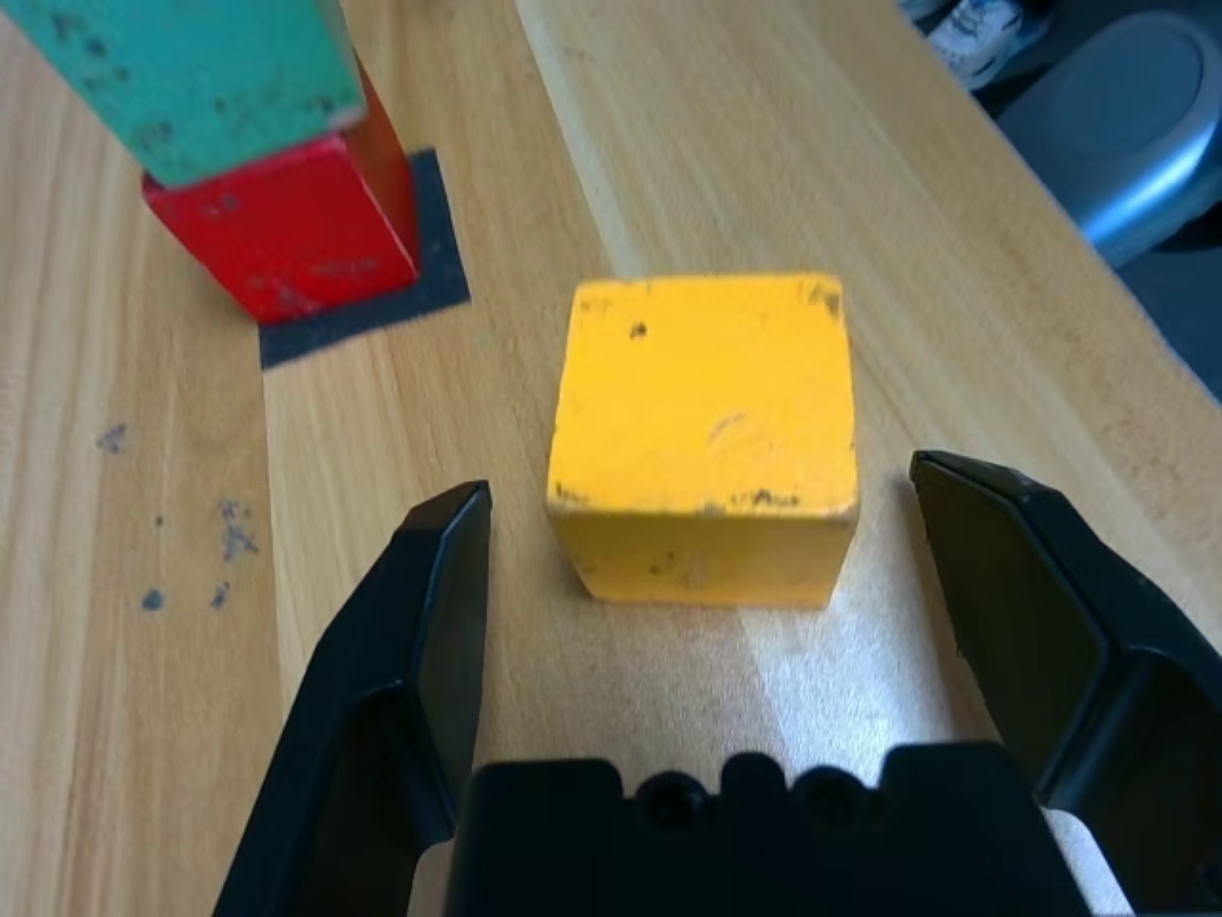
Prompt: Is the list [the yellow block near <701, 476>, the red block near <308, 230>] already sorted by image x from largest to smallest, with x growing rightward?
Response: Yes.

Prompt: With equal real widths, which would appear narrower in the image: the yellow block near <701, 476> or the red block near <308, 230>?
Response: The red block.

Prompt: Taking image rows numbered from the bottom, is the row of the green block near <205, 86> minus the row of the red block near <308, 230> negative or positive?
Response: Positive.

Prompt: Using pixel coordinates with the origin at the top-left corner, does the red block near <308, 230> have a smaller x value than the yellow block near <701, 476>?
Response: Yes.

Prompt: Assuming the yellow block near <701, 476> and the red block near <308, 230> were identical in real size, which would cover fewer pixels, the yellow block near <701, 476> or the red block near <308, 230>?
Response: The red block.

